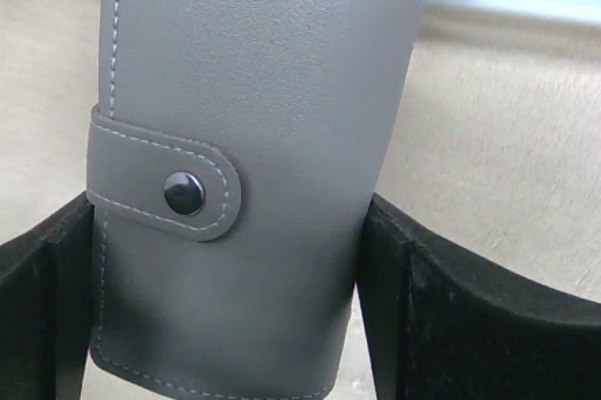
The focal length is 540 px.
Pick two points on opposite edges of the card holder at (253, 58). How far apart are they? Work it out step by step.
Actual span ~ 6.5 cm
Opposite edges: (88, 156), (371, 192)
Span in pixels = sqrt((371 - 88)**2 + (192 - 156)**2) = 285 px
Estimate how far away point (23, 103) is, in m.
0.218
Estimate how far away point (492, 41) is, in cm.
19.5
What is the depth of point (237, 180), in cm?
11.1
